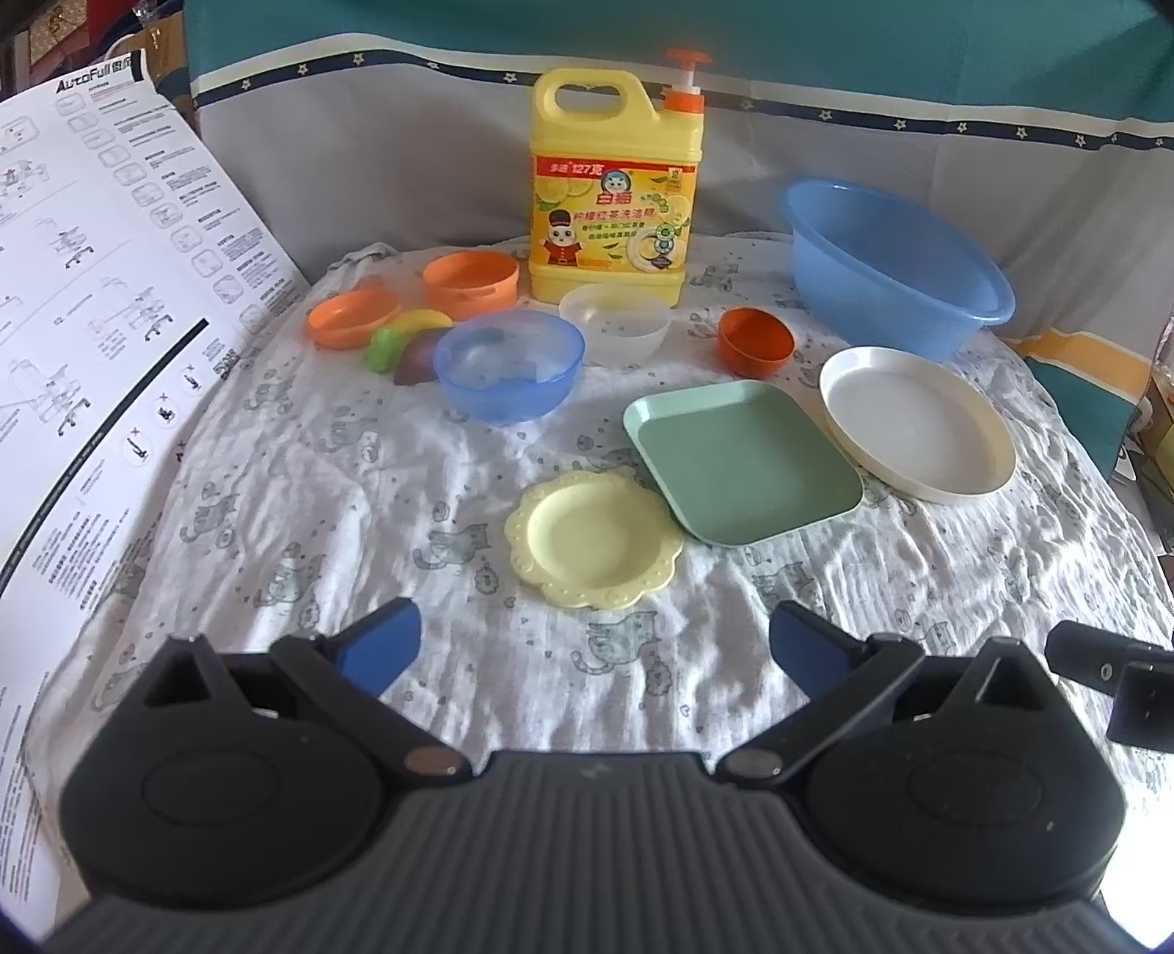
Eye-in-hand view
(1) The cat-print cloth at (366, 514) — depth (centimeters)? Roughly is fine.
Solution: 32cm
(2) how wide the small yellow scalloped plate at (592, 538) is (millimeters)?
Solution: 100mm
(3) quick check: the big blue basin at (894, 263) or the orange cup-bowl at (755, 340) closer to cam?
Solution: The orange cup-bowl
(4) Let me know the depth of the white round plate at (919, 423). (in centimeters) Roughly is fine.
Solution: 41cm
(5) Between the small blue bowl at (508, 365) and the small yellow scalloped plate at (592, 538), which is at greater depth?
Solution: The small blue bowl
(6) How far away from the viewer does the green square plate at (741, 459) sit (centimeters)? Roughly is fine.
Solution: 37cm
